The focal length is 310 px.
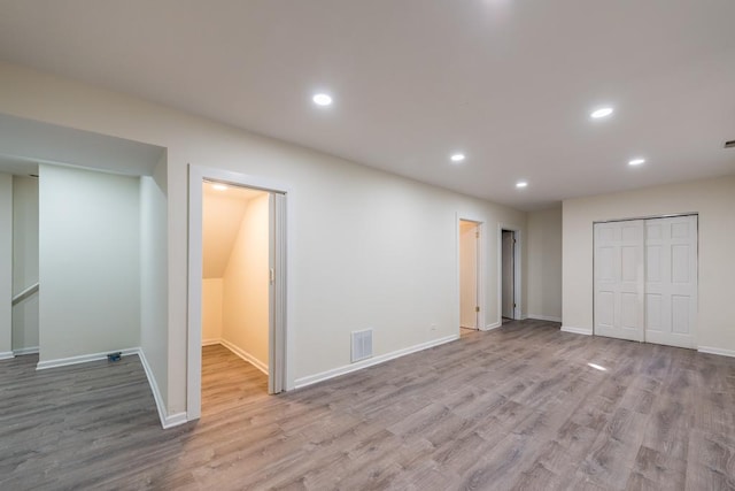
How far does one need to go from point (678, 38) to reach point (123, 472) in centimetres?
409

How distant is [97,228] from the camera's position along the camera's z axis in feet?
13.9

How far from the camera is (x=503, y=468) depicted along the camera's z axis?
1.99 metres

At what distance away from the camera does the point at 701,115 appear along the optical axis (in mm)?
2500

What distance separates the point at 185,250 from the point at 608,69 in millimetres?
3268

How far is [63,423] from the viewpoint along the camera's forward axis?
2496 millimetres

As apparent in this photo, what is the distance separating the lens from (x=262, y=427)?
8.03 ft

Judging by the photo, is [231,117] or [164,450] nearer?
[164,450]

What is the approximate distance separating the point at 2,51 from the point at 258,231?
2478 mm

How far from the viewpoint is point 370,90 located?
85.9 inches

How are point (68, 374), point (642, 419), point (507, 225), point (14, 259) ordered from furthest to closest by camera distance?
point (507, 225), point (14, 259), point (68, 374), point (642, 419)

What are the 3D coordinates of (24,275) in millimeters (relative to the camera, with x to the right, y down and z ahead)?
(-4990, 435, 4449)

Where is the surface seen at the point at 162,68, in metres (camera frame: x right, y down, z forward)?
(-1.30, -1.12, 1.94)

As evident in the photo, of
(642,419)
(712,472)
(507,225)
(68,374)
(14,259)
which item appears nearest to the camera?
(712,472)

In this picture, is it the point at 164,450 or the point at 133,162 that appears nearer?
the point at 164,450

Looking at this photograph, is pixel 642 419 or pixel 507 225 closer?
pixel 642 419

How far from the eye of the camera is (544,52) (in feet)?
5.77

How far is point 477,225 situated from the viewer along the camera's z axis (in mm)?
5941

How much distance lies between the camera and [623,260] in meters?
5.27

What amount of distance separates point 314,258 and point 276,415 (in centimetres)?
151

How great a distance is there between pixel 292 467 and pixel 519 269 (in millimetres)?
6620

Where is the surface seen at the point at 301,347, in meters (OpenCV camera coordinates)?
(-0.69, 1.07, 3.20)

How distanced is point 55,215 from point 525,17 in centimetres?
548
